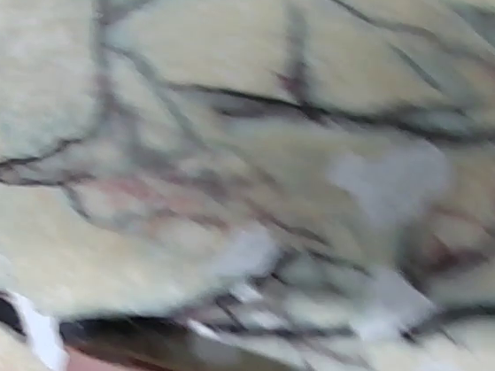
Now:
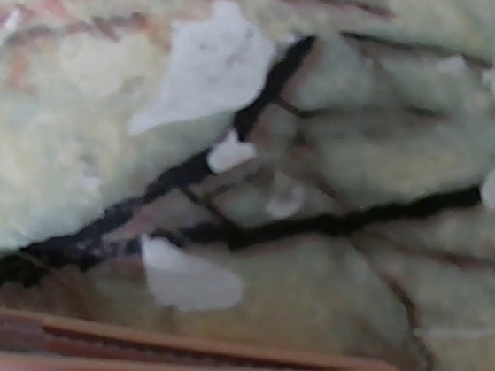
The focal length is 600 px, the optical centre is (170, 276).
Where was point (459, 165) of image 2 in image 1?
[348, 316]
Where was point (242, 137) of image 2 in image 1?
[255, 288]
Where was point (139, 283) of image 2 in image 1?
[188, 345]
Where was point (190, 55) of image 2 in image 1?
[239, 245]
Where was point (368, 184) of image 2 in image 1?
[306, 318]
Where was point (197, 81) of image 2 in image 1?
[241, 258]
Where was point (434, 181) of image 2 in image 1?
[335, 322]
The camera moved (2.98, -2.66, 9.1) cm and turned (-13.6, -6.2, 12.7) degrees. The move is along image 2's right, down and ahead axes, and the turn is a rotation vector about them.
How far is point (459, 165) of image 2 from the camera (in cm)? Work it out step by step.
Same point in image 1: (348, 316)
Lens distortion: too large to triangulate
Estimated depth ≈ 6.9 cm
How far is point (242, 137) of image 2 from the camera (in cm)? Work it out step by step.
Same point in image 1: (255, 288)
Lens distortion: small
Corrected for the turn = (255, 288) rotated by (13.6, 6.2, -12.7) degrees = (310, 115)
Disparity in x = 310 - 242 = 68 px
Pixels from centre = 310 - 170 = 140 px
Depth = (focal length · move right - pixels from centre · move ahead) / disparity = (600 · 2.98 - 140 · 9.1) / 68 = (1788 - 1274) / 68 = 514 / 68 = 7.6 cm
